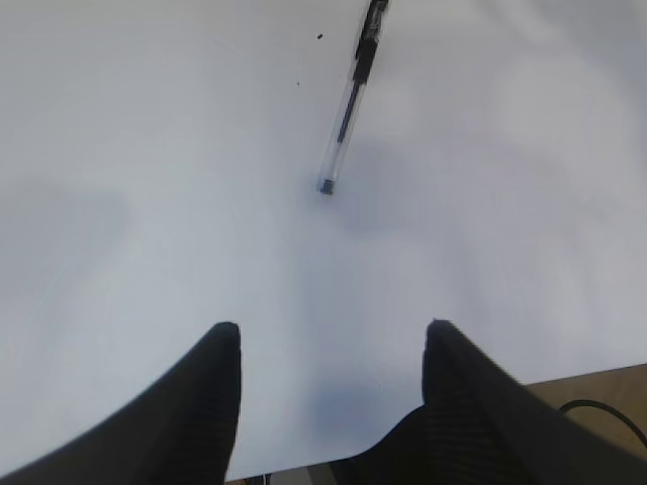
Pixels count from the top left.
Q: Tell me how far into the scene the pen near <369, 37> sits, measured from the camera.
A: approx. 348 mm
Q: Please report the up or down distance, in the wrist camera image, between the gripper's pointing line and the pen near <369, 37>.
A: 71 mm up
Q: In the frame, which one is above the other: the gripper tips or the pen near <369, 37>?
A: the pen near <369, 37>
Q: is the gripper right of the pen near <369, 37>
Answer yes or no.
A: no
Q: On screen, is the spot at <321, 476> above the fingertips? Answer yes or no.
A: no
